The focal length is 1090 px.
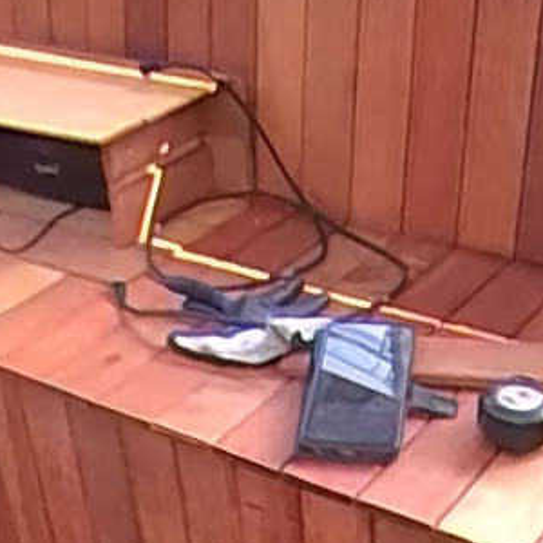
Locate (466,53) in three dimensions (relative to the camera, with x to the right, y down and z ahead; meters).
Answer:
(0.200, -0.224, 1.137)

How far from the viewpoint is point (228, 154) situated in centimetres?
128.8

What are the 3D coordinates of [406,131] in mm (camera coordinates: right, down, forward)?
(149, -155, 1218)

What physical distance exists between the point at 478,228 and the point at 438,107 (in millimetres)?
138

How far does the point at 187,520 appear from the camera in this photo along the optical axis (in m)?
0.984

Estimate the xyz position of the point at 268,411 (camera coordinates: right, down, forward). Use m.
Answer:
(-0.002, 0.119, 0.913)

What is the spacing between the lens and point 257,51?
1.301 metres

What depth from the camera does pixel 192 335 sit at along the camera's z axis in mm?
1004

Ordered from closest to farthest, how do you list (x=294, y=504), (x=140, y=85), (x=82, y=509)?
(x=294, y=504) → (x=82, y=509) → (x=140, y=85)

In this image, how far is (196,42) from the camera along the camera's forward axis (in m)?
1.333

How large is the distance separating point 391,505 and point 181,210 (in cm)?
62.6

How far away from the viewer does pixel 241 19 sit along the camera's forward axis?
4.286 feet

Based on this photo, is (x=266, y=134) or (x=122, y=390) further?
(x=266, y=134)

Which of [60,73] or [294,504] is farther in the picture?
[60,73]

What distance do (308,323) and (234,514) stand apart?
0.185 meters

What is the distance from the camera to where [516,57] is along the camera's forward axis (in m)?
1.106

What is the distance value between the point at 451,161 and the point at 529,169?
0.297ft

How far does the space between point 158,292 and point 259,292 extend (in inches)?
4.04

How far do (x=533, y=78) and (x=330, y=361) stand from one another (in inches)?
15.24

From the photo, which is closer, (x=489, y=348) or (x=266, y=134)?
(x=489, y=348)

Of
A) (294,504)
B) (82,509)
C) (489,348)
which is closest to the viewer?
(294,504)

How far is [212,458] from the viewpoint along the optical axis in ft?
3.008

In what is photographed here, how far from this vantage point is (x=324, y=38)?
1259 millimetres
